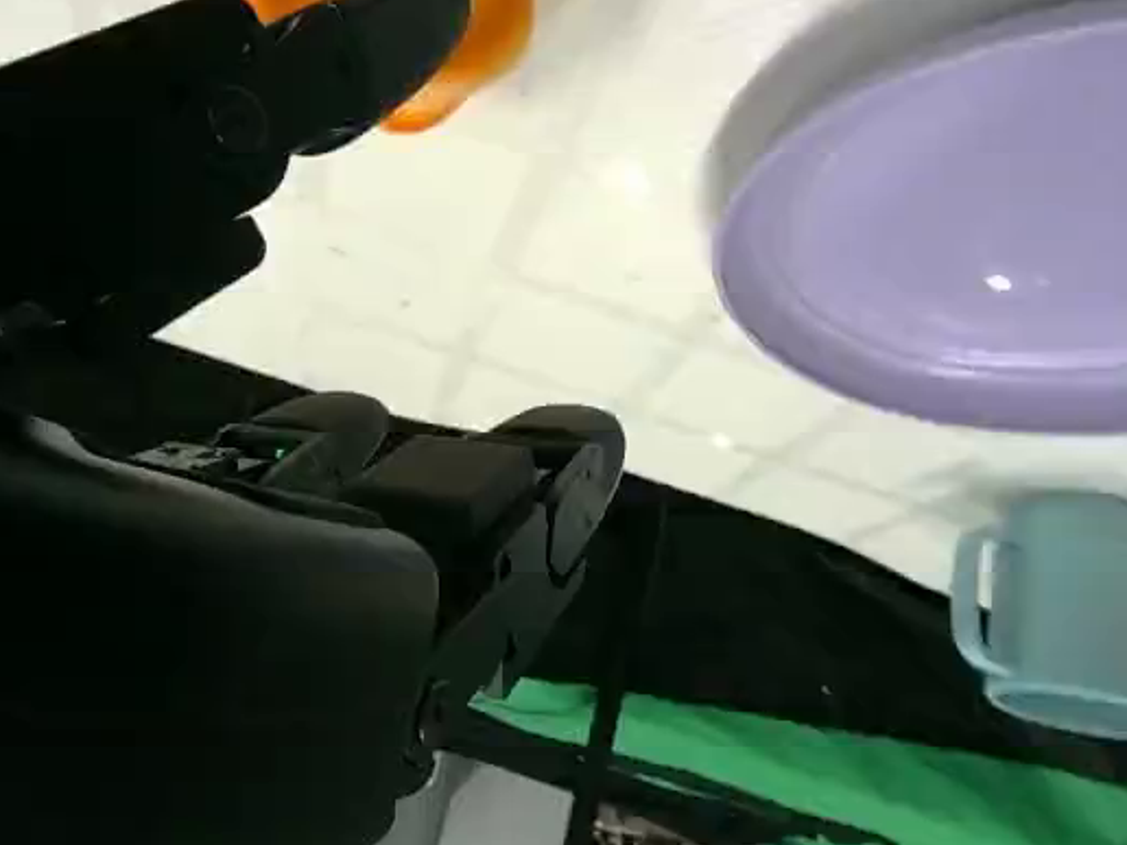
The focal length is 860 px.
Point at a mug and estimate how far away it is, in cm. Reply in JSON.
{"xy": [1064, 651], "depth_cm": 37.6}
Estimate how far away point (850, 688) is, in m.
0.882
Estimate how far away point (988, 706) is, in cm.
90.6
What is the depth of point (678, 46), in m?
0.240
